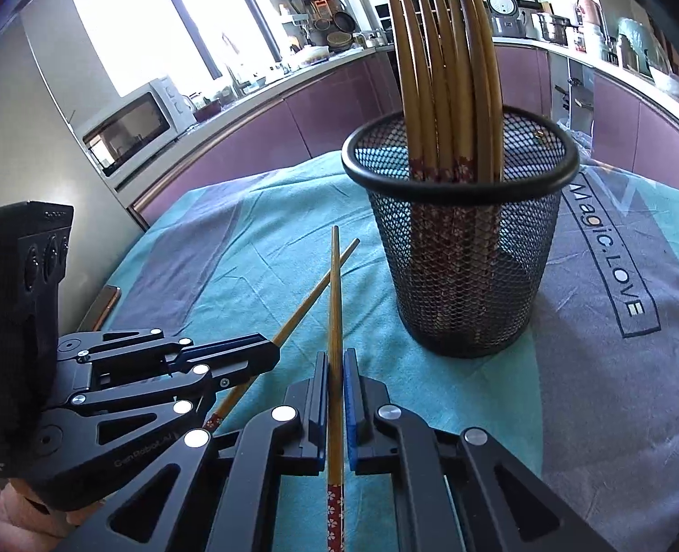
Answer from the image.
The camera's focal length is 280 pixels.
**Point column 388, row 149 or the microwave seen at column 135, row 126, which one's closer?**
point column 388, row 149

**Point column 382, row 56 or point column 234, row 245, which one's closer?**
point column 234, row 245

**Point column 476, row 438 or point column 180, row 321, which one's closer?**
point column 476, row 438

**Point column 259, row 433 closer than 100mm to the lens?**
yep

**From this vantage point, how far off is point column 534, row 228 in mm? No need to be exact.**
72

**How far does point column 259, row 433 sit from point column 534, row 228 in mm? No need to be exact.**
102

